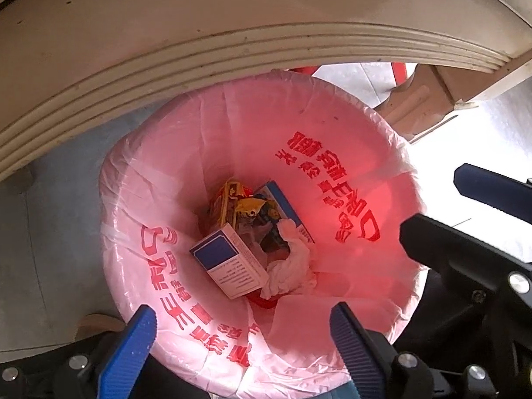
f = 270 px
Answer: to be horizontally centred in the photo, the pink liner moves right.
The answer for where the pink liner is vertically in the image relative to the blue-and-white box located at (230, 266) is up.
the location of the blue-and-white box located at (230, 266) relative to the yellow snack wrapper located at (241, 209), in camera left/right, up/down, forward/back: 1 centimeter left, 7 centimeters down and 2 centimeters back
